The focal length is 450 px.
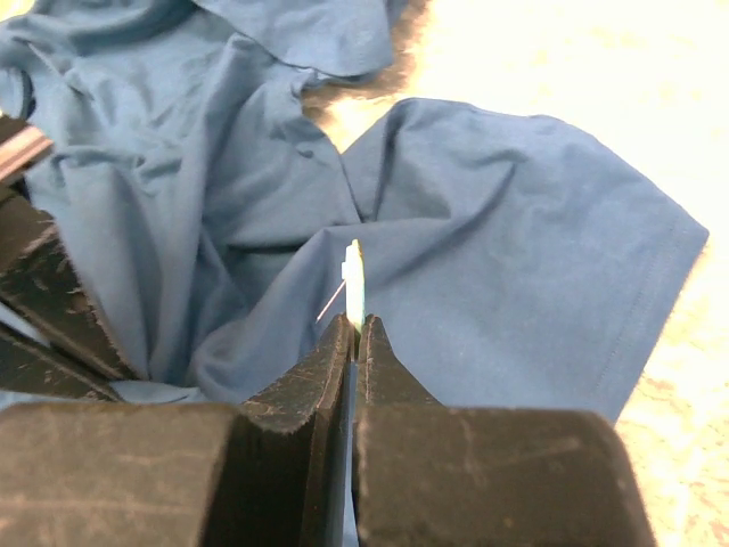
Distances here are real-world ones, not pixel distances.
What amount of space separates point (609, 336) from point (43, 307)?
0.27 m

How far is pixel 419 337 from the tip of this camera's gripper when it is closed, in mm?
129

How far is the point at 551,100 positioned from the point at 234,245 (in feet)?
0.73

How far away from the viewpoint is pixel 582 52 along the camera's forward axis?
0.28m

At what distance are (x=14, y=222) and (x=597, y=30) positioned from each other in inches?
12.65

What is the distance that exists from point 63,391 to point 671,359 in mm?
295

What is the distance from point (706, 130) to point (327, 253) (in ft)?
0.78

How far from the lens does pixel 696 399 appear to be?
24.6 centimetres

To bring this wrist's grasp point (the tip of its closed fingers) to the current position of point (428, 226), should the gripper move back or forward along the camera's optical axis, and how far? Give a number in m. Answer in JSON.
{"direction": "forward", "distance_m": 0.112}

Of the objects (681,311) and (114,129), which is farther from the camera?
(114,129)

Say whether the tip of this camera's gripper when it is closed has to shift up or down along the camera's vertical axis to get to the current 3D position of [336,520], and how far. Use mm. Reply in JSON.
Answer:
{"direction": "down", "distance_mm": 24}

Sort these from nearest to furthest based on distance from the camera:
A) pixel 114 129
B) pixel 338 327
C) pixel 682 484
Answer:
pixel 338 327 < pixel 682 484 < pixel 114 129

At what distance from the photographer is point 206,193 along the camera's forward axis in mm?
292

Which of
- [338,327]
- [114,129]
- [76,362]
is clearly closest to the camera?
[338,327]

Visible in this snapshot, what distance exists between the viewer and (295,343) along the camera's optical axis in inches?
10.48

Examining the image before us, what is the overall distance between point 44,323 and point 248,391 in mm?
103

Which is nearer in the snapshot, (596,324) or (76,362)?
(76,362)

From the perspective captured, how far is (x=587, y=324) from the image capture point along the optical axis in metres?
0.26

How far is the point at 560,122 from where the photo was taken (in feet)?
0.88

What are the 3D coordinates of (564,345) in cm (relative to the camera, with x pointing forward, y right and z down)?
(25.9, 11.1, 4.4)

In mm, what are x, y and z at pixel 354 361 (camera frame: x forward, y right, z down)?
(106, -4, 21)

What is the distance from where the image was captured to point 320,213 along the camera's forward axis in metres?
0.28

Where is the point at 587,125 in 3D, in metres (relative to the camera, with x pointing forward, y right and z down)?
(0.275, 0.132, -0.090)

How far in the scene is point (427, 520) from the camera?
29 millimetres

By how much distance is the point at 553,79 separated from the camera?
282 mm

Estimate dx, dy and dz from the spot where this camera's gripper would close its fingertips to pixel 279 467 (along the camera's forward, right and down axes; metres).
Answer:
(-0.101, -0.005, 0.003)

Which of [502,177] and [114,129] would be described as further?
[114,129]
